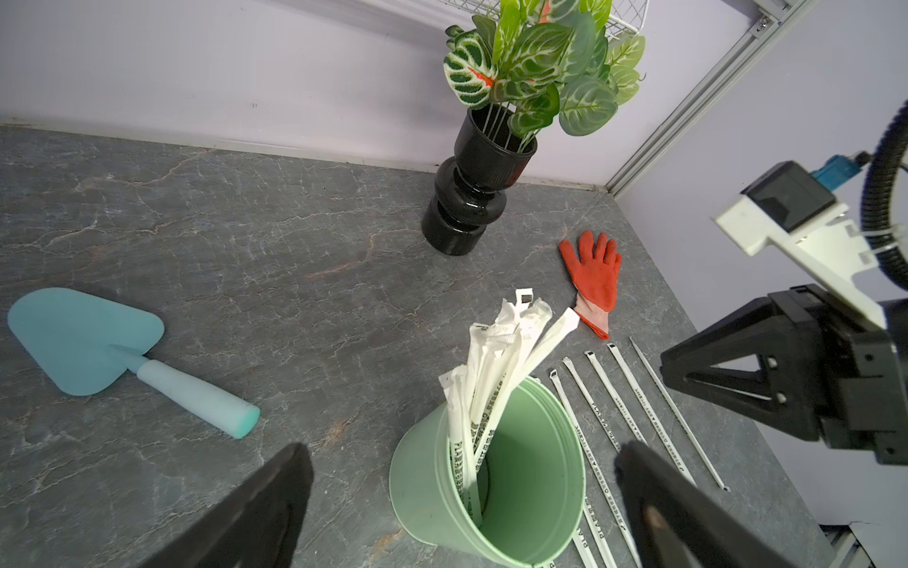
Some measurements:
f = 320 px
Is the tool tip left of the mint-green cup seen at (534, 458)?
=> Yes
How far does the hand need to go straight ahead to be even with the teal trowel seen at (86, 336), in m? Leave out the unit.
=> 0.159
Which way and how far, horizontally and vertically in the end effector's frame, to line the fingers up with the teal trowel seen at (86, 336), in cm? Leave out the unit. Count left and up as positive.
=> +31.6, -7.4
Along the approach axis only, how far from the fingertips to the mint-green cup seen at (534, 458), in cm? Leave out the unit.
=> 10.4
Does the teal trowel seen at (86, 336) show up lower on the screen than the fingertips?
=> No
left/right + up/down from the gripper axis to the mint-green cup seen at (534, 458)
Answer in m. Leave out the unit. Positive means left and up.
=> -0.061, -0.145
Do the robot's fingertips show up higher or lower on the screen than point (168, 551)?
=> Higher
